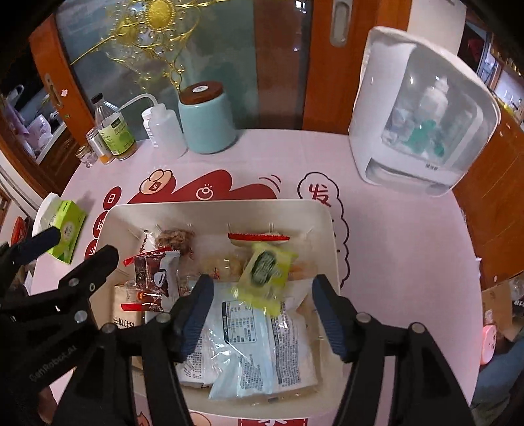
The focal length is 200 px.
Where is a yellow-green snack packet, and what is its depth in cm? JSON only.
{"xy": [261, 284], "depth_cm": 18.4}
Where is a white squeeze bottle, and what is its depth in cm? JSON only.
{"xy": [164, 126], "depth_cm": 33.1}
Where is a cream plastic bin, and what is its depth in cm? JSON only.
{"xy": [295, 218], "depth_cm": 26.4}
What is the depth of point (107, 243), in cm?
23.3
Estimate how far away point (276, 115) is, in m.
0.456
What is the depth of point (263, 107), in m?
0.440
